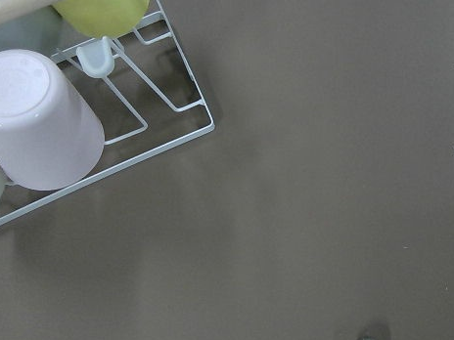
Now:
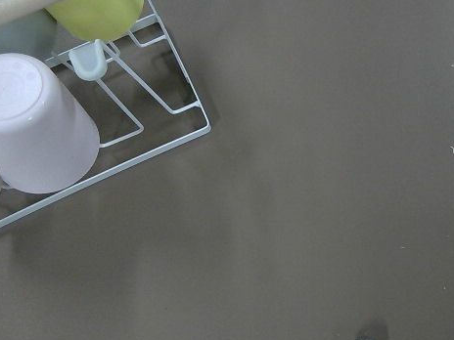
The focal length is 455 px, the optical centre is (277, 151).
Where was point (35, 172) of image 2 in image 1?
[41, 169]
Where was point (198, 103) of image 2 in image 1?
[202, 101]
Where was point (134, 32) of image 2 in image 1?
[139, 29]
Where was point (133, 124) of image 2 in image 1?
[137, 121]
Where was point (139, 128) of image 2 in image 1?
[143, 125]
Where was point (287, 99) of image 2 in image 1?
[291, 98]
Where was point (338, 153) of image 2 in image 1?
[341, 153]
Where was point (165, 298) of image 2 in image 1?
[168, 296]
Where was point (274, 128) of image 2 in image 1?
[278, 127]
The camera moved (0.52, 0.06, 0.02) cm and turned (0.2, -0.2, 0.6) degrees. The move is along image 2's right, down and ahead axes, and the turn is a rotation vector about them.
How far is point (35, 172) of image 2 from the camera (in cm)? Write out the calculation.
Same point in image 1: (41, 169)
Lens distortion: small
Corrected for the turn = (41, 169) rotated by (-0.2, 0.2, -0.6) degrees = (43, 173)
Parallax in x = 43 - 35 = 8 px, too small to triangulate
Depth by eye ≈ 30.9 cm
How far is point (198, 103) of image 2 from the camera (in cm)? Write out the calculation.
Same point in image 1: (202, 101)
Lens distortion: small
Corrected for the turn = (202, 101) rotated by (-0.2, 0.2, -0.6) degrees = (203, 103)
Parallax in x = 203 - 198 = 5 px, too small to triangulate
Depth by eye ≈ 43.1 cm
